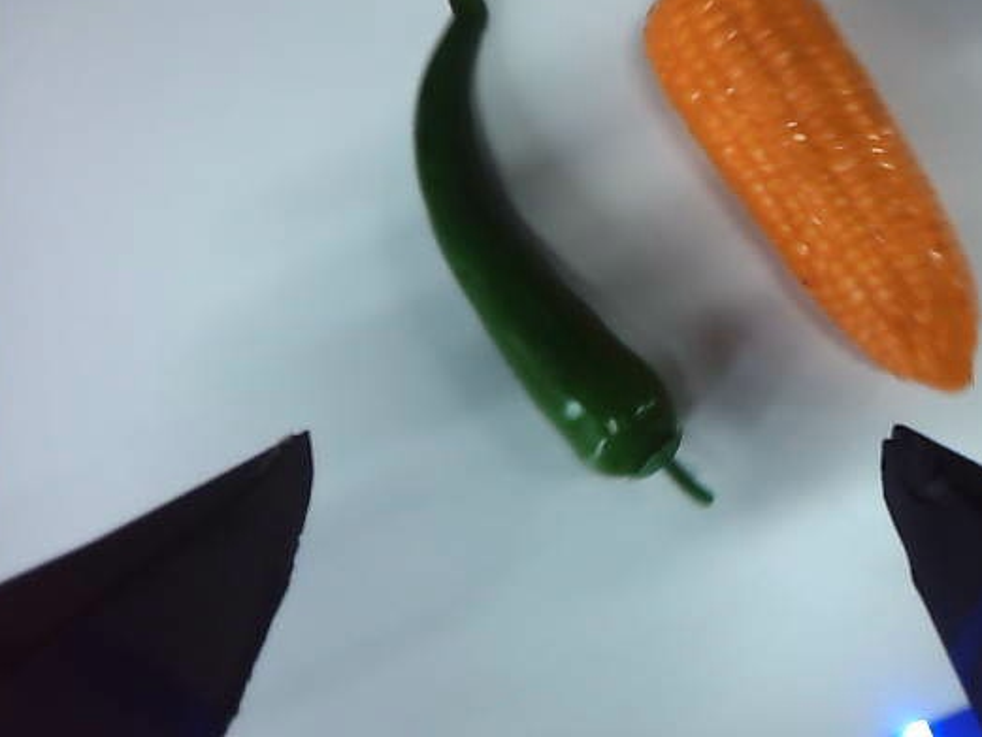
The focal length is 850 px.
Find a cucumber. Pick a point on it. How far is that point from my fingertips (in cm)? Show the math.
Where the fingertips would meet: pixel (600, 458), depth ≈ 13.3 cm
Cucumber: pixel (530, 285), depth ≈ 23.6 cm
Forward = object depth − fingertip depth = 23.6 − 13.3 = 10.3 cm
Right of the fingertips ≈ -1.9 cm
Down from the fingertips ≈ -2.7 cm
Straight-line distance = √(forward² + right² + down²) = √(10.3² + (-1.9)² + (-2.7)²) = 10.8 cm
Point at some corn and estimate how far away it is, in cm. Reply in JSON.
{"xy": [813, 170], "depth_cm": 21.6}
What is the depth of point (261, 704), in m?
0.283
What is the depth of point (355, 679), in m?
0.278
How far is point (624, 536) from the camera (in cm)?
27.0
